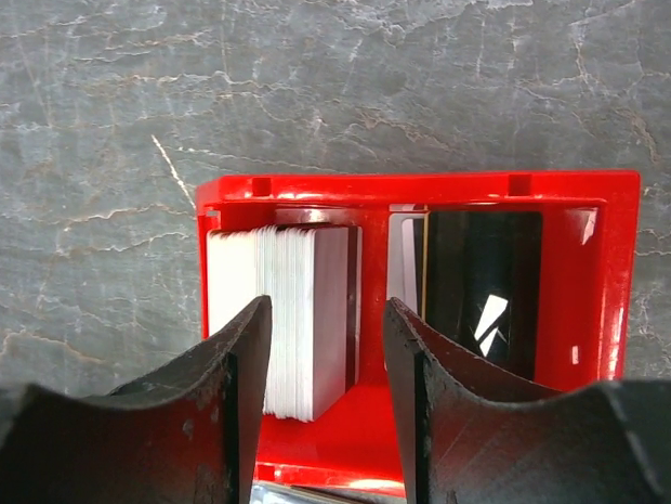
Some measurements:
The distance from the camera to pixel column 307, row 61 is 0.228m.
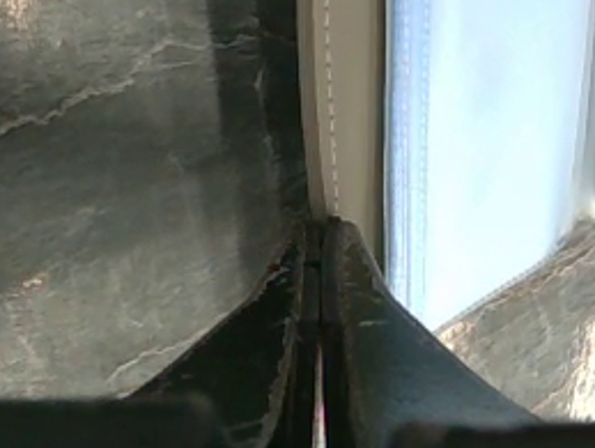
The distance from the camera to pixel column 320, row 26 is 0.149m.
